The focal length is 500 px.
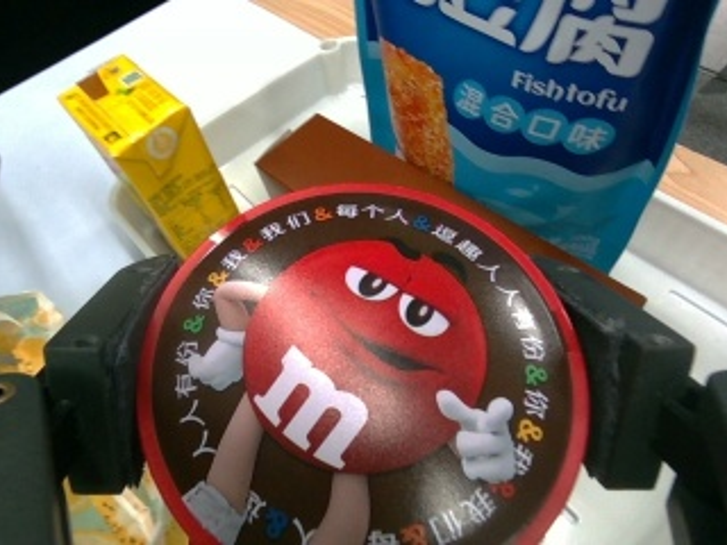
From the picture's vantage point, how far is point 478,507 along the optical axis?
68 millimetres

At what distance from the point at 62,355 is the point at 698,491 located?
0.09m

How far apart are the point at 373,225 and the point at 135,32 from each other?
1.636 ft

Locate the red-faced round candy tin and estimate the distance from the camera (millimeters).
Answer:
(360, 364), 74 millimeters

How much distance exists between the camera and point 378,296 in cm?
7.9

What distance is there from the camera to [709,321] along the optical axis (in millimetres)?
247

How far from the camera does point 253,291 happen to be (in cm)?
7.8

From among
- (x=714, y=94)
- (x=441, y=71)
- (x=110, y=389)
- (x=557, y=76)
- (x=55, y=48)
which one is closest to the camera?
(x=110, y=389)

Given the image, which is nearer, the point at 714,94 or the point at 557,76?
the point at 557,76

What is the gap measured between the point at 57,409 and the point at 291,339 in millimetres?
34

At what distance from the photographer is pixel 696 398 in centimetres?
7.3

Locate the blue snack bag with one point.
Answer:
[564,103]

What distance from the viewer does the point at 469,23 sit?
0.582ft

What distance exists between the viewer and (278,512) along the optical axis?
6.6 cm

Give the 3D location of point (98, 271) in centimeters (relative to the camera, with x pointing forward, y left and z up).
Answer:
(30.3, 17.1, 0.1)

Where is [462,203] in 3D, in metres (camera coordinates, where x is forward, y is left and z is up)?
(0.228, -0.044, 0.031)

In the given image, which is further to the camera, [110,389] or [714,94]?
[714,94]

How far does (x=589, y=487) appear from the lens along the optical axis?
0.21 m
